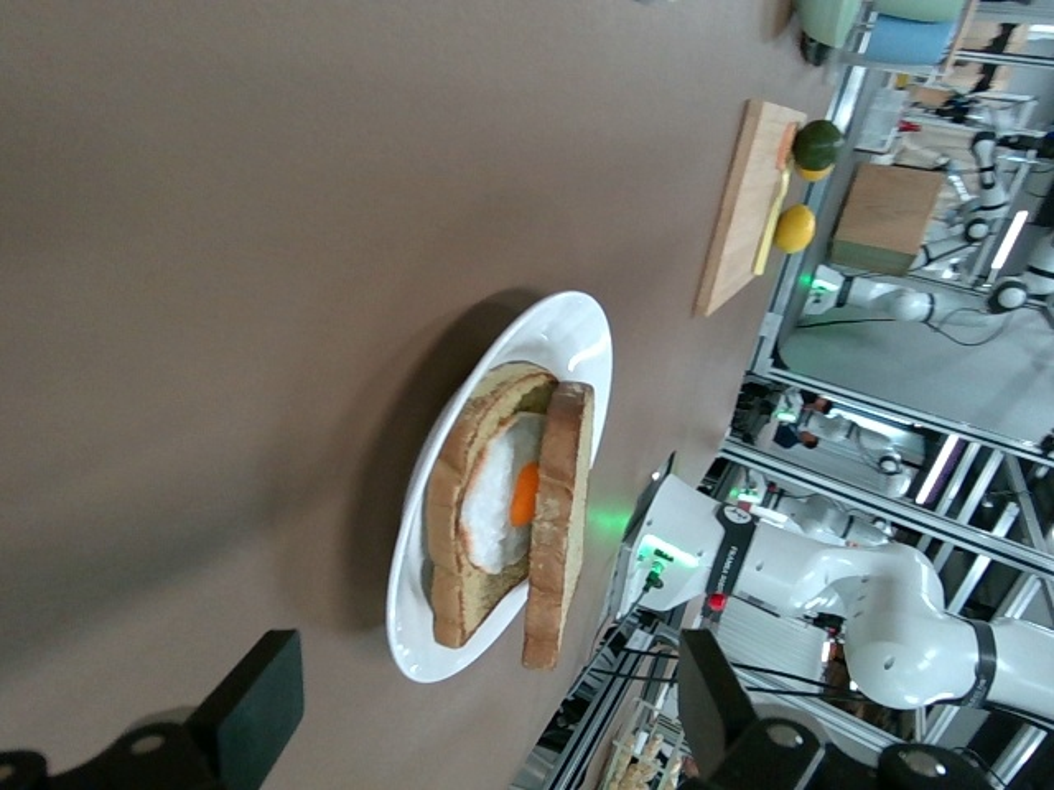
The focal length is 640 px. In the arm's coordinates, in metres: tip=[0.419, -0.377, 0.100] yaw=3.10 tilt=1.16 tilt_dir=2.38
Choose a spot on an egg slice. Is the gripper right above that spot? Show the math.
Egg slice: at (480, 519)
Where the gripper would land: (216, 491)
Error right in the picture ≈ 0.090 m
Error up in the picture ≈ -0.097 m
Picture right, in the arm's axes = (cos(yaw), sin(yaw)) = (cos(3.10), sin(3.10)) = (-0.999, 0.042)
Picture up, in the arm's axes = (-sin(yaw), cos(yaw)) = (-0.042, -0.999)
Move = error right · picture right + error up · picture up = 0.090 · (-0.999, 0.042) + (-0.097) · (-0.042, -0.999) = (-0.086, 0.101) m
Goal = tip + move = (0.419, -0.377) + (-0.086, 0.101) = (0.333, -0.276) m
Distance to move = √((-0.086)² + 0.101²) = 0.133 m
Lined up (within 0.02 m)? 0.133 ≥ 0.02, so no
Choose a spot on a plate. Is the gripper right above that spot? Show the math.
Plate: at (568, 338)
Where the gripper would land: (216, 491)
Error right in the picture ≈ 0.200 m
Error up in the picture ≈ -0.061 m (as if seen from straight overhead; perspective puts the point's pixel above the landing spot)
Picture right, in the arm's axes = (cos(yaw), sin(yaw)) = (cos(3.10), sin(3.10)) = (-0.999, 0.042)
Picture up, in the arm's axes = (-sin(yaw), cos(yaw)) = (-0.042, -0.999)
Move = error right · picture right + error up · picture up = 0.200 · (-0.999, 0.042) + (-0.061) · (-0.042, -0.999) = (-0.197, 0.069) m
Goal = tip + move = (0.419, -0.377) + (-0.197, 0.069) = (0.222, -0.308) m
Distance to move = √((-0.197)² + 0.069²) = 0.209 m
Lined up (within 0.02 m)? 0.209 ≥ 0.02, so no
